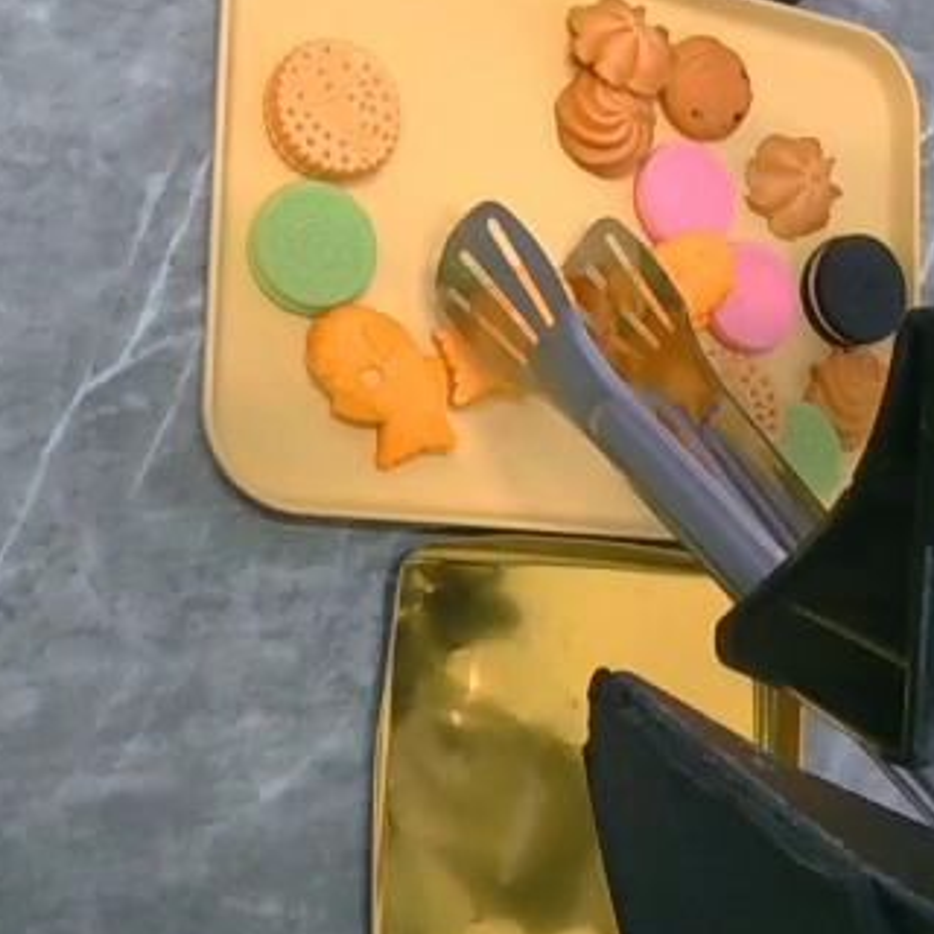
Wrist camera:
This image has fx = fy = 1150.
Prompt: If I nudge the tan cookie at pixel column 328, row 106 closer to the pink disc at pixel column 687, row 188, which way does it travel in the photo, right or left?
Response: Right.

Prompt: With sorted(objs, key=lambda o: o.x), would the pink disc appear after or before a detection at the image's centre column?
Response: After.

